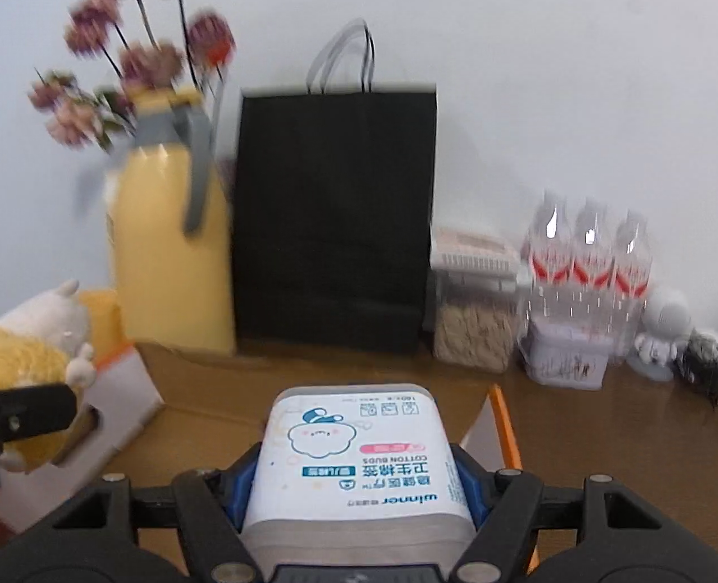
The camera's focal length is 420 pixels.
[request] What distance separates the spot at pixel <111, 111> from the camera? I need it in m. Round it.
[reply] 0.48m.
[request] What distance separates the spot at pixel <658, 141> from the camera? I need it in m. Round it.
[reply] 0.47m.
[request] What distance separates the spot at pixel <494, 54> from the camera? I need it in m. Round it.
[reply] 0.50m.
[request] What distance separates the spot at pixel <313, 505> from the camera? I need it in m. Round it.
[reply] 0.09m.
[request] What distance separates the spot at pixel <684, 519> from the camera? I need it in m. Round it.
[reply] 0.23m.
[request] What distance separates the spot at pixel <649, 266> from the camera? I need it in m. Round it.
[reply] 0.48m.
